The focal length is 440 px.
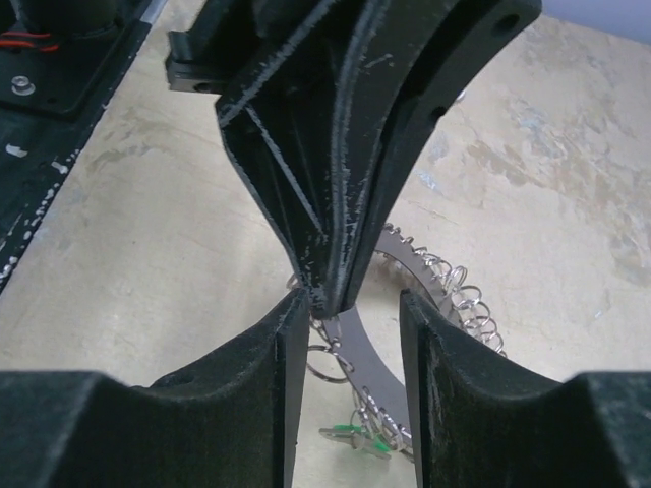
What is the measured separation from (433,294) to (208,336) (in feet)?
0.427

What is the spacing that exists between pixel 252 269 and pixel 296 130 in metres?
0.150

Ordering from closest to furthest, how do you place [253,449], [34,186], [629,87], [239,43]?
1. [253,449]
2. [239,43]
3. [34,186]
4. [629,87]

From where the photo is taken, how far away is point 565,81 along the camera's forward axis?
463 millimetres

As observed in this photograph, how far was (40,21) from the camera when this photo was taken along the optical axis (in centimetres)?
33.5

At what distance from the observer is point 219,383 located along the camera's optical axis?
0.072 m

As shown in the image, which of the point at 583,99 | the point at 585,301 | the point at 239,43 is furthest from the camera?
the point at 583,99

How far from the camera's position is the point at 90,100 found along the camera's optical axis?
13.13 inches

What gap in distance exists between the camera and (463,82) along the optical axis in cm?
12.9

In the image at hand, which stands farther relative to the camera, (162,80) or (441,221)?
(162,80)

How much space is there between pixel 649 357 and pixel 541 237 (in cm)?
11.2

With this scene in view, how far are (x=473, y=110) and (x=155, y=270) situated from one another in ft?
1.022

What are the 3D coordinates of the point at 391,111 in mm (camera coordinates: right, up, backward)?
(19, 39, -129)

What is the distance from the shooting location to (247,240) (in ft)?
0.962

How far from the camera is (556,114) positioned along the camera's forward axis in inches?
16.84

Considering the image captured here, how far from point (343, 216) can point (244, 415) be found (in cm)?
8.1

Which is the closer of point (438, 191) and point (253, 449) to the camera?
point (253, 449)

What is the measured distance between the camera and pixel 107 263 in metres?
0.270

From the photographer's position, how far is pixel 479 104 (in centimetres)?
41.5

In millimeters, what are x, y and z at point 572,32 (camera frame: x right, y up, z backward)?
(307, 265, -528)

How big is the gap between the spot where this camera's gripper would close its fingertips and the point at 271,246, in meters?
0.153

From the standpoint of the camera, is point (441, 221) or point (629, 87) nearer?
point (441, 221)

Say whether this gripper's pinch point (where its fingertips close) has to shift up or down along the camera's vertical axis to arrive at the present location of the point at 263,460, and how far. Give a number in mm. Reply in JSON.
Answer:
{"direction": "down", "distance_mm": 21}

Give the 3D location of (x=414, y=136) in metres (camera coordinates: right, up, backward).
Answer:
(0.028, 0.033, -0.136)

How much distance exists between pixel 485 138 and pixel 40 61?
13.97 inches

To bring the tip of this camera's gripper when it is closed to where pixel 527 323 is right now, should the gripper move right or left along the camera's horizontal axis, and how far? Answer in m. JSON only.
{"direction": "right", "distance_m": 0.128}

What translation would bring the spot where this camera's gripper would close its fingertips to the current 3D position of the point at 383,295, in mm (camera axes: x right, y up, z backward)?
(29, -16, -137)
